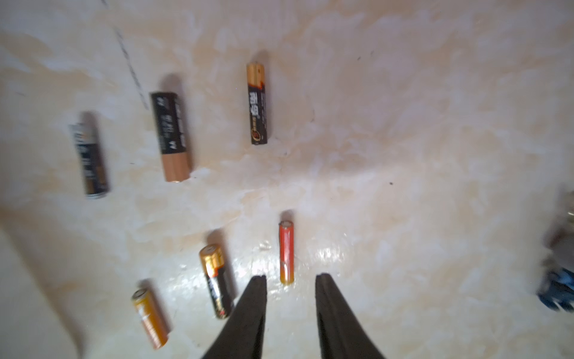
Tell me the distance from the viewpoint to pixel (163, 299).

Pixel (163, 299) sits about 14.9 centimeters away.

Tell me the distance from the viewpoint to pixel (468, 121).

Pixel (468, 121) sits about 13.8 centimeters away.

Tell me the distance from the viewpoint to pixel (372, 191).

Pixel (372, 191) sits about 14.3 centimeters away.

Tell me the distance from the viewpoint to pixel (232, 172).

Pixel (232, 172) sits about 13.4 centimeters away.

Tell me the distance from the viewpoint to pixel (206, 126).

Pixel (206, 126) sits about 12.7 centimeters away.

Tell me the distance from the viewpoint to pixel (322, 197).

Pixel (322, 197) sits about 14.2 centimeters away.

